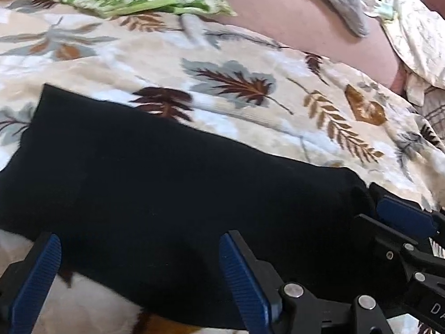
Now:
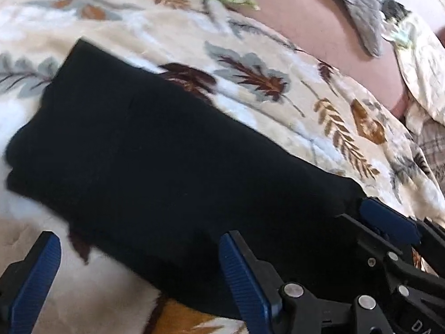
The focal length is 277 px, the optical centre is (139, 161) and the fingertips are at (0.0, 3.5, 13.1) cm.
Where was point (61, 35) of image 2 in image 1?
[37, 80]
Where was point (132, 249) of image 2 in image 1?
[111, 271]
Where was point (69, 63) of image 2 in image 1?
[40, 107]
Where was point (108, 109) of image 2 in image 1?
[74, 145]
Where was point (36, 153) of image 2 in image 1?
[12, 194]
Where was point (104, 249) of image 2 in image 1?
[84, 274]
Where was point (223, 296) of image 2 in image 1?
[210, 305]
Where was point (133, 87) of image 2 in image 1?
[100, 120]
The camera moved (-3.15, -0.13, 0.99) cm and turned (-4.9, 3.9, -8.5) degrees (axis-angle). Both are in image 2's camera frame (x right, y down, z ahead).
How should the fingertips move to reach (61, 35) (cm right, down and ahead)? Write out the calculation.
Match in image 1: (37, 80)
Lens distortion: large, but it has little effect on this depth
Corrected for the turn = (37, 80) rotated by (4.9, -3.9, 8.5) degrees = (27, 34)
Shift in x = 27 - 61 = -34 px
Pixels from centre = 27 - 139 = -112 px
Depth = (focal length * move right - pixels from centre * move ahead) / shift = (277 * (-3.15) - (-112) * 0.99) / (-34) = (-872.55 - (-110.88)) / (-34) = -761.67 / (-34) = 22.4 cm
Right of the camera ≈ -7.1 cm
Down from the camera ≈ -11.4 cm
Offset = (right, down, depth) - fingertips = (-7.1, -11.4, 22.4) - (0.0, 3.5, 13.1) = (-7.1, -14.9, 9.3) cm
Would closing now pinch that exact spot? no
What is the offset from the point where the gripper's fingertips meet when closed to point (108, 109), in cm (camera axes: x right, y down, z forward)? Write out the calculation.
Match in image 1: (74, 145)
Lens distortion: small
Corrected for the turn = (74, 145) rotated by (4.9, -3.9, 8.5) degrees = (58, 109)
Shift in x = 58 - 108 = -50 px
Pixels from centre = 58 - 139 = -81 px
Depth = (focal length * move right - pixels from centre * move ahead) / shift = (277 * (-3.15) - (-81) * 0.99) / (-50) = (-872.55 - (-80.19)) / (-50) = -792.36 / (-50) = 15.8 cm
Right of the camera = (x - centre x) * depth / focal length = (108 - 139) * 15.8 / 277 = -1.8 cm
Down from the camera = (y - centre y) * depth / focal length = (109 - 161) * 15.8 / 277 = -3.0 cm
Offset = (right, down, depth) - fingertips = (-1.8, -3.0, 15.8) - (0.0, 3.5, 13.1) = (-1.8, -6.5, 2.7) cm
Would closing now pinch that exact spot? no
